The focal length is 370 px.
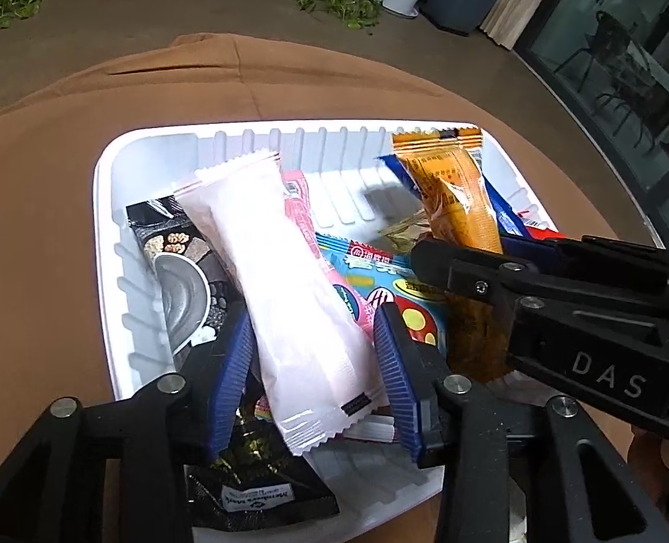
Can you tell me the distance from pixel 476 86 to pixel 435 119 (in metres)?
1.442

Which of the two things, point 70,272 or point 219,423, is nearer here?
point 219,423

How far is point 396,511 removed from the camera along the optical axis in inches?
4.62

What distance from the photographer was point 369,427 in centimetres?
11.7

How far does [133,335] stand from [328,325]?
0.214 ft

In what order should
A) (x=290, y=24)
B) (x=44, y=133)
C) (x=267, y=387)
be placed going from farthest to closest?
(x=290, y=24), (x=44, y=133), (x=267, y=387)

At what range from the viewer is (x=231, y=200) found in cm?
11.6

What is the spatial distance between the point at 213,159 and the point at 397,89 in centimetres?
18.7

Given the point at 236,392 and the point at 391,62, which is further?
the point at 391,62

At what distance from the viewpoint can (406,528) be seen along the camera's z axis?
13.0 cm

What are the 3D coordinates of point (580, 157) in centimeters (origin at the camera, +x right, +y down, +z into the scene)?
(126.9, -52.3, 151.8)

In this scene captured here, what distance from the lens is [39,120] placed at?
15.3 cm

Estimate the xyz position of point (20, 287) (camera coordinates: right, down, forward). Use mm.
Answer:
(-134, 13, 117)

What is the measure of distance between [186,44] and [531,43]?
2518 millimetres

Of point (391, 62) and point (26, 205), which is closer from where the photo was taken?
point (26, 205)

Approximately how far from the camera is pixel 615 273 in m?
0.112

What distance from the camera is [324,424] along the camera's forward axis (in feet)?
0.344

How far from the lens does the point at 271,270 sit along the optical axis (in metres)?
0.111

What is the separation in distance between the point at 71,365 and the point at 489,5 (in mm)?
2222

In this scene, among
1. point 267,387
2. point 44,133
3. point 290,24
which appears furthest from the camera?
point 290,24

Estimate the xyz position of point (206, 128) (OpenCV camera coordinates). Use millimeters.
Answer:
(-60, -66, 156)

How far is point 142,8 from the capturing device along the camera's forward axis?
96.1 centimetres
